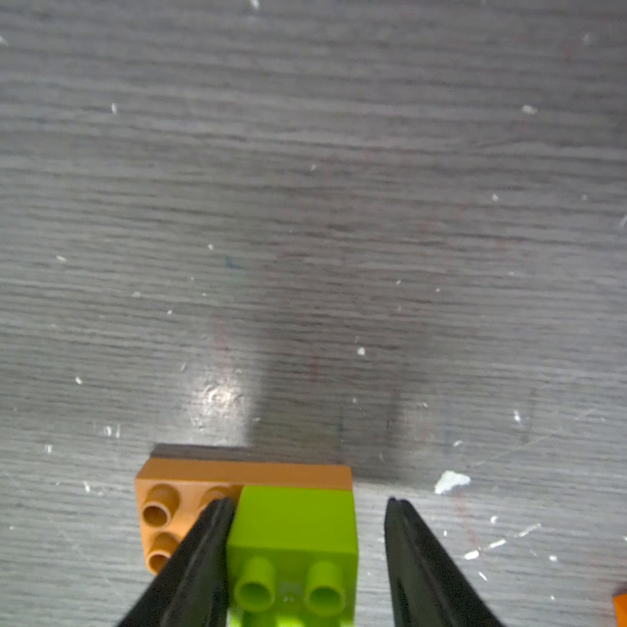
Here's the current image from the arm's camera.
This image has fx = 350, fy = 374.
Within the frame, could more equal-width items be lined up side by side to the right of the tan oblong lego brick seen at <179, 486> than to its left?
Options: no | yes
yes
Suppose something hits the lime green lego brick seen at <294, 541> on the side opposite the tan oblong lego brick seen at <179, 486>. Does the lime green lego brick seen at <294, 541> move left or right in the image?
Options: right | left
left
